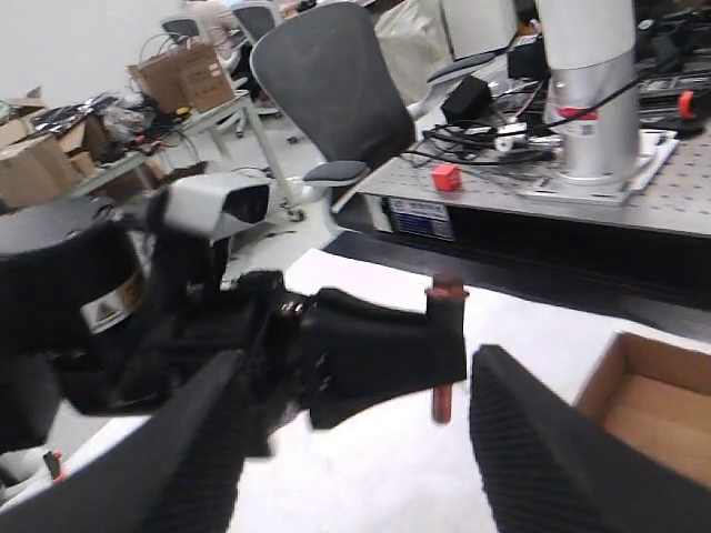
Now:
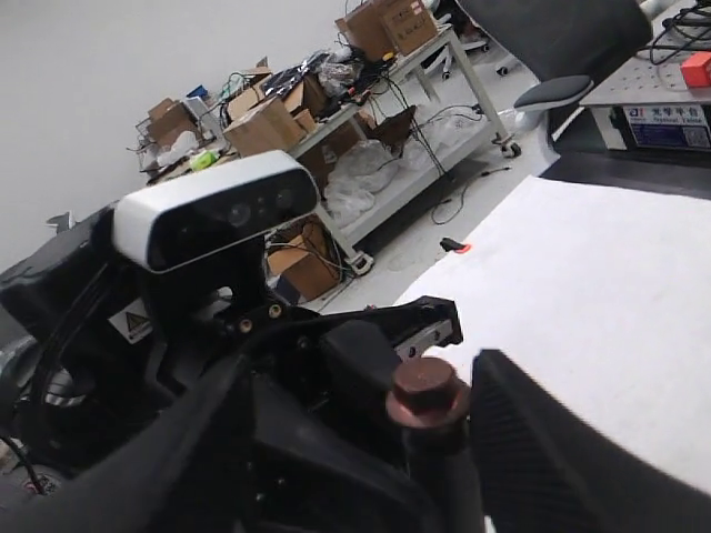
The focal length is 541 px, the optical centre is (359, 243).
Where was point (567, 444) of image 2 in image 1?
on the gripper
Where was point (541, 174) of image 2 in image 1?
[323, 248]
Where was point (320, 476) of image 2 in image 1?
moved
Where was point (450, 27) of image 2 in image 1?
[246, 93]
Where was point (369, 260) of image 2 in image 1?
hidden
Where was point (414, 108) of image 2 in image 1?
[206, 163]
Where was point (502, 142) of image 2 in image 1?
[289, 207]
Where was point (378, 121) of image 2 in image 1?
[166, 172]
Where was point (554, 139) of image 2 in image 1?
[335, 211]
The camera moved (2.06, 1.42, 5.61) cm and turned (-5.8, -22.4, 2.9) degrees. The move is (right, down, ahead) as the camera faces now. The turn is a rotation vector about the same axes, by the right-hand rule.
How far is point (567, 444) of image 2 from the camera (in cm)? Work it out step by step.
In image 1: it moves with the camera, so can't triangulate
Depth ≈ 8.4 cm
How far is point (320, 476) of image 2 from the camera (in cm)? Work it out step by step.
In image 1: it moved, so can't triangulate
Depth ≈ 15.5 cm
